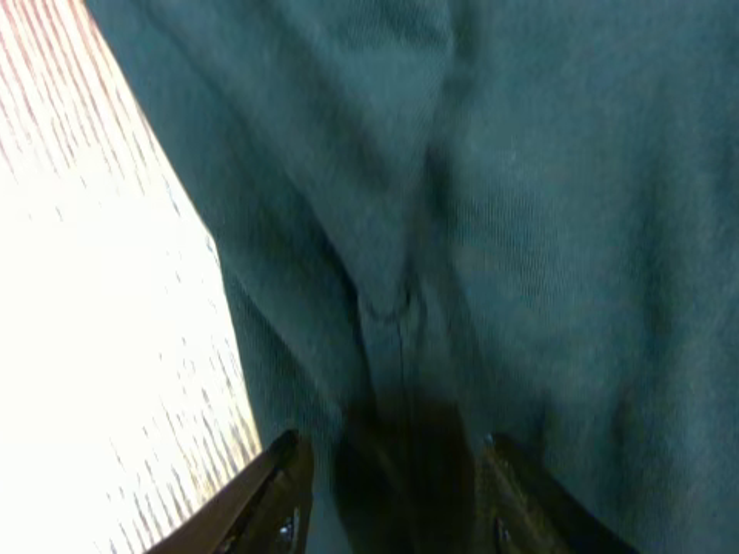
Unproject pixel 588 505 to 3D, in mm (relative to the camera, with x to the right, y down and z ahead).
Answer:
(53, 55, 118)

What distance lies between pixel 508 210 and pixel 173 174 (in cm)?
8.1

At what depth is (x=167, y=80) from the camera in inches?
4.65

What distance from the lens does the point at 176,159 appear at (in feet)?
0.392

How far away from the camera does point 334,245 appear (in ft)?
0.380

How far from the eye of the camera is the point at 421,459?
116mm

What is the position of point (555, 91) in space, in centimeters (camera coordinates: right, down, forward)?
(4.6, -4.6, 12.0)

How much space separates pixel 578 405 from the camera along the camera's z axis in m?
0.119

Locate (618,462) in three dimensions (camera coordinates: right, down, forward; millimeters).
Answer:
(60, 45, 118)

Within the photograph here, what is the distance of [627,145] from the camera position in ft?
0.399

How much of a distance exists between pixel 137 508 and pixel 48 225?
0.071 metres

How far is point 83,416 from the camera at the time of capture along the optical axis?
0.122 m

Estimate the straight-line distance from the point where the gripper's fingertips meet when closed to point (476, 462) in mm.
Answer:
32

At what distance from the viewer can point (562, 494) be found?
0.066m

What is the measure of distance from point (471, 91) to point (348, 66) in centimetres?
3.0

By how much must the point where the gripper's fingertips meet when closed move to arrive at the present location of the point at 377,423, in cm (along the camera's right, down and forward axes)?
(-0.2, -0.1, 2.0)

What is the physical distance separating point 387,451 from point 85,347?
0.076 metres

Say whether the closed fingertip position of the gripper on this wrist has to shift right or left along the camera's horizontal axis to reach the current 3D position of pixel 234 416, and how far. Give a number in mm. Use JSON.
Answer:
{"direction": "left", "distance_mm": 37}

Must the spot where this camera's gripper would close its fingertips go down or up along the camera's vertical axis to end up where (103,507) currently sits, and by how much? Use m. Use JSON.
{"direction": "down", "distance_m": 0.021}

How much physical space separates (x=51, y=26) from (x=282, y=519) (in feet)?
0.401

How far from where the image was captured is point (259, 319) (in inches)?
4.62

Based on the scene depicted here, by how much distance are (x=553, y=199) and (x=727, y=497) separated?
0.275 ft
